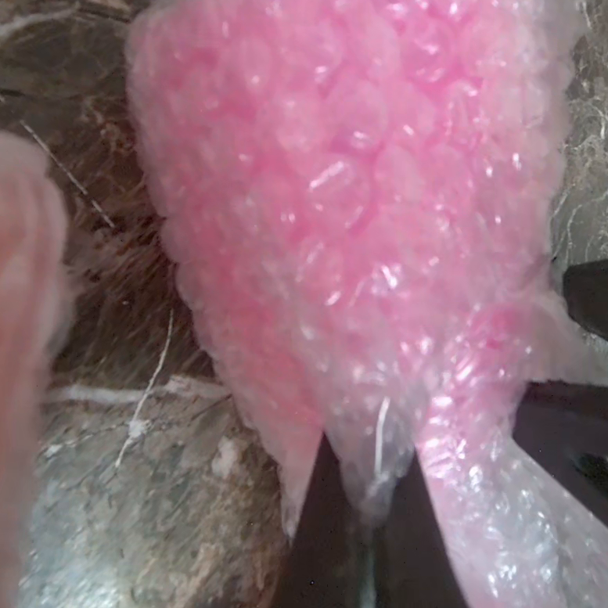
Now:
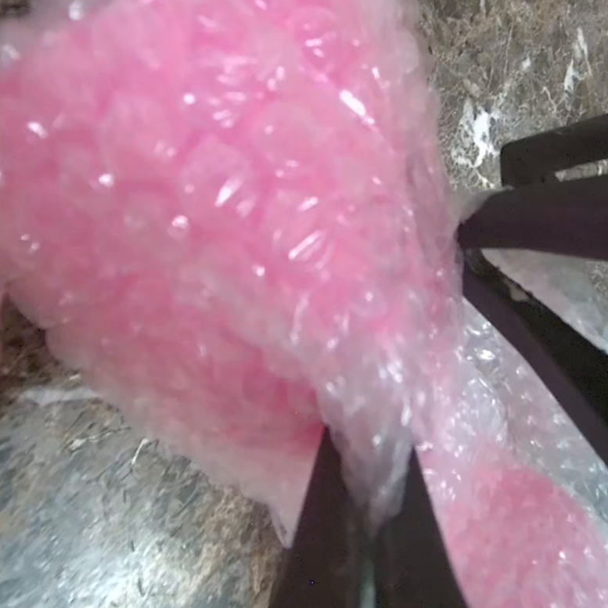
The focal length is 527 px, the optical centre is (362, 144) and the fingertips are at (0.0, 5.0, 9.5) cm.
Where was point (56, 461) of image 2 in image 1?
[34, 469]
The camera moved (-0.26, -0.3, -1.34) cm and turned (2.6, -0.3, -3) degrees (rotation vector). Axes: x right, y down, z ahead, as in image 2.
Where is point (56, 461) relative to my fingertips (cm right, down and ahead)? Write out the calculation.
Match in image 1: (34, 469)
Lens distortion: small
With the camera's turn undone = (34, 469) rotated by (-2.6, 0.3, 3) degrees = (11, 484)
Disparity in x = 11 - 56 = -45 px
Pixels from centre = 11 - 362 = -351 px
Depth = (focal length × move right - pixels from centre × move ahead) / disparity = (527 × (-0.26) - (-351) × (-1.34)) / (-45) = (-137.02 - 470.34) / (-45) = -607.36 / (-45) = 13.5 cm
Right of the camera ≈ -7.8 cm
Down from the camera ≈ 7.6 cm
From the fingertips = (right, down, depth) - fingertips = (-7.8, 7.6, 13.5) - (0.0, 5.0, 9.5) = (-7.8, 2.6, 4.0) cm
Is that point where the fingertips would close? no
